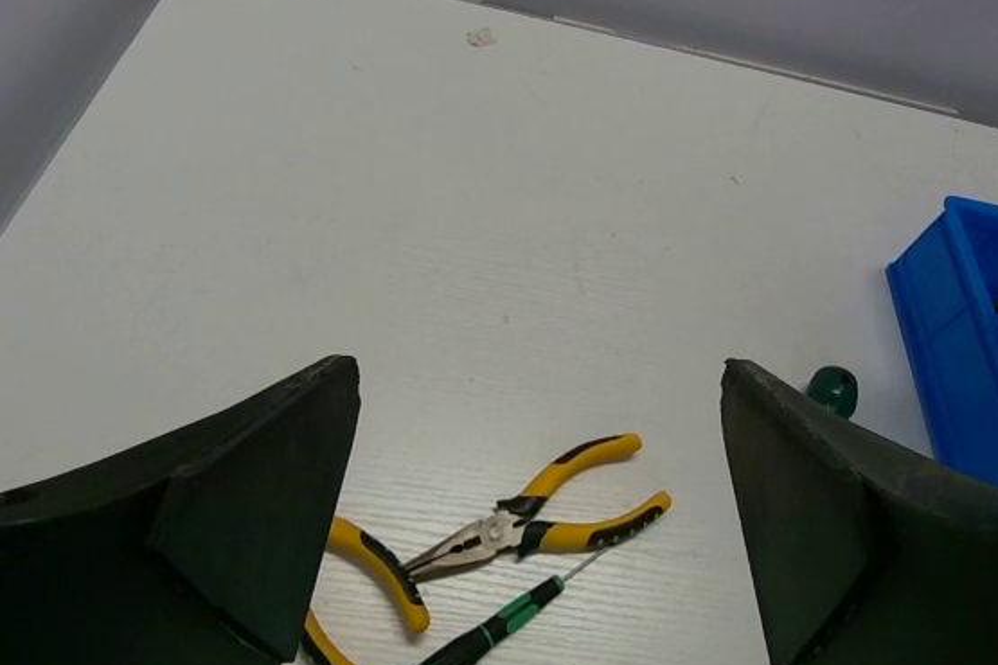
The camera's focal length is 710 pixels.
Question: with the gripper stationary, does the screwdriver at <450, 664> need to move left to line up with it? Write 1 for yes and 0 for no.
Answer: 0

Question: Need to move the gripper toward the pliers at <509, 529> — which way sideways should it go?
Answer: Left

Question: Picture-wise, does getting the screwdriver at <450, 664> to the pliers at <509, 529> require moving it down or up?
Answer: Up

